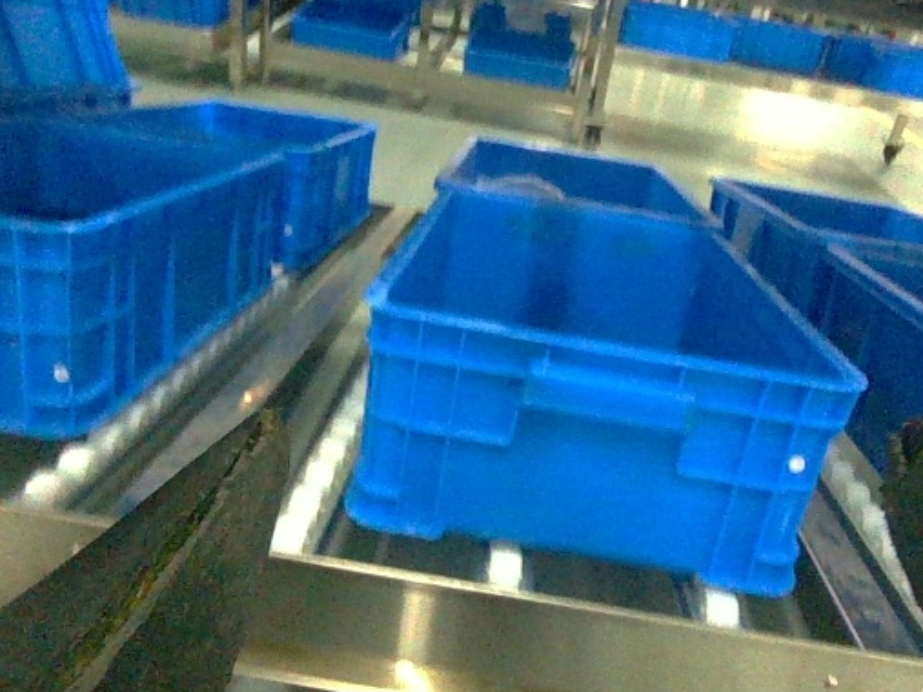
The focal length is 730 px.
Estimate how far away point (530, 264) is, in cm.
87.9
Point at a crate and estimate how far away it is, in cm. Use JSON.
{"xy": [596, 386], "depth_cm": 42.2}
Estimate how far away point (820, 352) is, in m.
0.48
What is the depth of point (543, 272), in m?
0.88
